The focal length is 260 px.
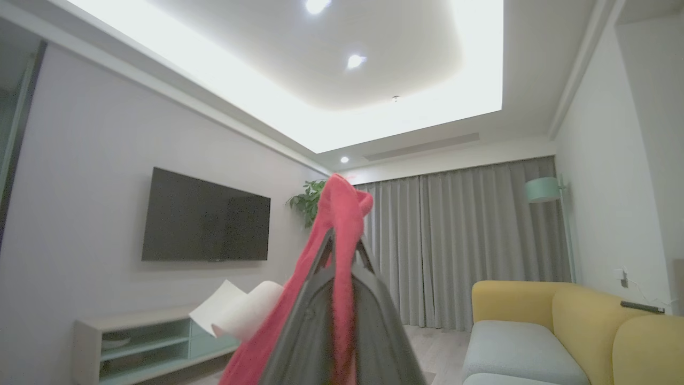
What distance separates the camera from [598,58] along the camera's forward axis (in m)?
1.622

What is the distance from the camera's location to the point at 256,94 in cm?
252.3

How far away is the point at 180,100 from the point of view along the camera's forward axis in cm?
221.8

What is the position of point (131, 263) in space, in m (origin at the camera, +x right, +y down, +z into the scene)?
(-1.498, 0.347, 1.835)

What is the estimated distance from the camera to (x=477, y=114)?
2.725m

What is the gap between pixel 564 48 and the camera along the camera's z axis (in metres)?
1.847

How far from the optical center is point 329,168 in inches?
165.96

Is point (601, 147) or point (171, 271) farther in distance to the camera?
point (171, 271)

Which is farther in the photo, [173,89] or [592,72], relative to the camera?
[173,89]

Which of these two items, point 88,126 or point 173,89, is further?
point 173,89

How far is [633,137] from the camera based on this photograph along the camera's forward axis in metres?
1.316

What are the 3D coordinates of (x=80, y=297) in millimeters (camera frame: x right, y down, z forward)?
(-1635, 516, 1579)

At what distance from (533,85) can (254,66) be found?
2402 mm

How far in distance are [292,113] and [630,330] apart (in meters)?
2.942

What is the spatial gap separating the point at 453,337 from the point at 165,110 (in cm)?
351.0

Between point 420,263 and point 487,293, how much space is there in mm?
1124

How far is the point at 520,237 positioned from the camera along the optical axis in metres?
2.954
